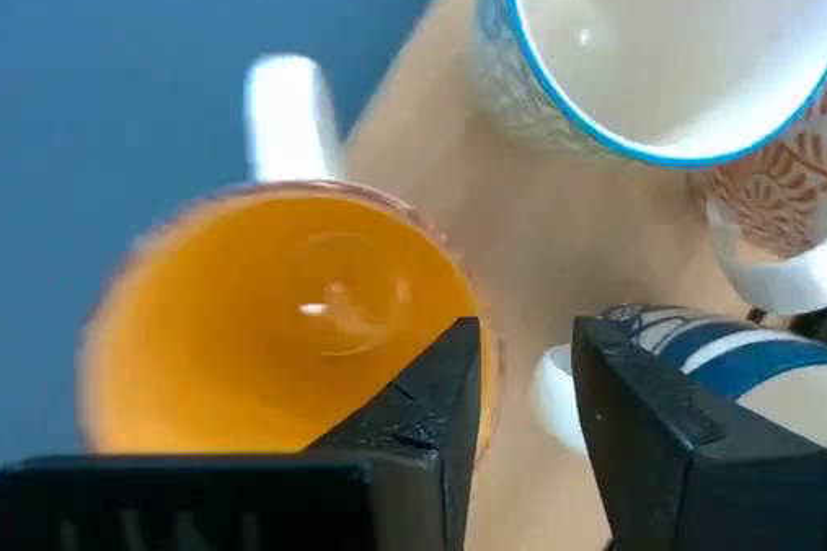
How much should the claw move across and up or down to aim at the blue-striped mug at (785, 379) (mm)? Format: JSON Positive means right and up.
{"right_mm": 61, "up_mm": -16}
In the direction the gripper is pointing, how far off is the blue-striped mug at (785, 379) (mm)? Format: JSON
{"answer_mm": 13}
